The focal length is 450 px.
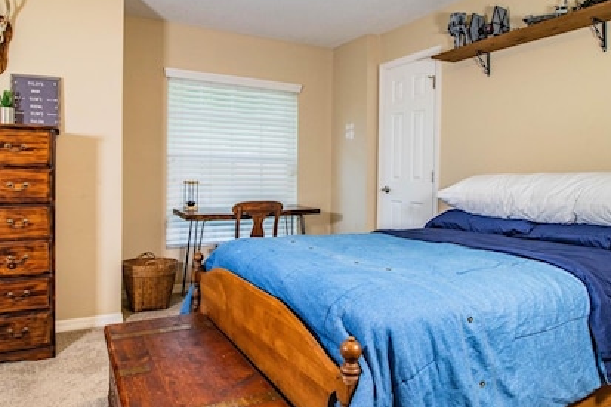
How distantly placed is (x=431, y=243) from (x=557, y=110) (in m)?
1.35

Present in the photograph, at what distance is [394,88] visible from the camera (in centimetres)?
426

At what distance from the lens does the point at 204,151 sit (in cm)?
433

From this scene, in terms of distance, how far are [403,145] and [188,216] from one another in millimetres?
2021

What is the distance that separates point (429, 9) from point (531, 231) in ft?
7.07

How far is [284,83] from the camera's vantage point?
468cm

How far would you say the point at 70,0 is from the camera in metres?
3.05

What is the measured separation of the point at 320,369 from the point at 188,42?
3651 mm

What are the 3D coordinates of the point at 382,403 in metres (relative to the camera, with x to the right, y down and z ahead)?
(0.20, 0.52, 1.22)

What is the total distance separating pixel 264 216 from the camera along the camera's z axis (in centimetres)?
391

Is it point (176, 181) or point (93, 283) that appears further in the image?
point (176, 181)

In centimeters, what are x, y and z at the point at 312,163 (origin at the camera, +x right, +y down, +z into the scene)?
(7, -45, 498)

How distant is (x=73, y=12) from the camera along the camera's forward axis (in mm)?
3059

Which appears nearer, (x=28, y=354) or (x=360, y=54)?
(x=28, y=354)

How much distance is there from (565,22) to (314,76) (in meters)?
2.64

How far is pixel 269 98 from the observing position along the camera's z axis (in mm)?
4653

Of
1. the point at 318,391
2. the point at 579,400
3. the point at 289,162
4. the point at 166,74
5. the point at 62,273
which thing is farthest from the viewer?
the point at 289,162

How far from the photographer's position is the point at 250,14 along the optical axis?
385cm

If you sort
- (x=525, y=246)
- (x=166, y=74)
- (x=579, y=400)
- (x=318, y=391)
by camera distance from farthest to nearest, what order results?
(x=166, y=74) > (x=525, y=246) > (x=579, y=400) > (x=318, y=391)

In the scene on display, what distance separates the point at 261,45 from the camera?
4.55 metres

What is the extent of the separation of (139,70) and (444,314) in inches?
139

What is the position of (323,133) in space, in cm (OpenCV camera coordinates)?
(19, -78, 502)

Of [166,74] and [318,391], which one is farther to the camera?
[166,74]
